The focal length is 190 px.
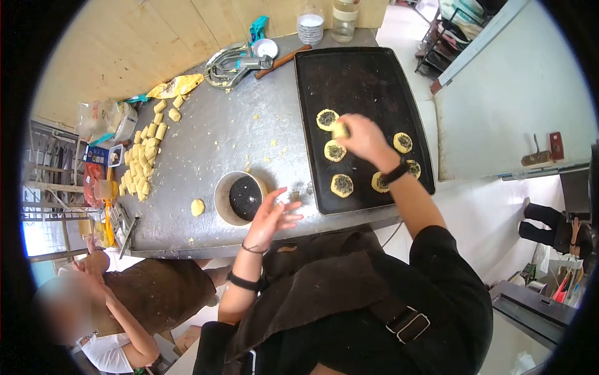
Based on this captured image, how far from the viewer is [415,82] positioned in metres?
1.398

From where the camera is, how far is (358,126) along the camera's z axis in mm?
399

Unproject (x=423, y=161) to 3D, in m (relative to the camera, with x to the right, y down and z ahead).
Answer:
(0.372, -0.090, 0.572)

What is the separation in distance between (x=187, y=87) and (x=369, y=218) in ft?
2.862

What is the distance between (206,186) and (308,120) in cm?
42.0

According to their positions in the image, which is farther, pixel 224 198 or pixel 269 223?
pixel 224 198

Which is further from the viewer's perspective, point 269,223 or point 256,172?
point 256,172

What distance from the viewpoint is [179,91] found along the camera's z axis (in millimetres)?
601

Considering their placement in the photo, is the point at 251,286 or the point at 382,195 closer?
the point at 251,286

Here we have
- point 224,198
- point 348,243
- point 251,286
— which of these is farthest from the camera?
point 224,198

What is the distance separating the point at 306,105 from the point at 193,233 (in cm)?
61.4

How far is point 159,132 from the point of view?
602mm

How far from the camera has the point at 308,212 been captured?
1.936 ft

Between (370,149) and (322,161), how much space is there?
8.74 inches

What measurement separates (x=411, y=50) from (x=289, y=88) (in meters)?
1.661

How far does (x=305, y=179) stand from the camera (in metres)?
0.593

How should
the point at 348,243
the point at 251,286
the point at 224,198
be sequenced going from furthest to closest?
1. the point at 224,198
2. the point at 348,243
3. the point at 251,286

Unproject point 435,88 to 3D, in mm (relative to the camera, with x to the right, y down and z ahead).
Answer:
(1109, -900, 1316)

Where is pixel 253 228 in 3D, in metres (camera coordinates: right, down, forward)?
(-0.120, 0.081, 0.371)

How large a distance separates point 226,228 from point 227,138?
1.009ft

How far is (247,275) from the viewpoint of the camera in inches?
14.26

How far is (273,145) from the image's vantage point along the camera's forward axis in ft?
1.965

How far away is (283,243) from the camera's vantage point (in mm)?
509
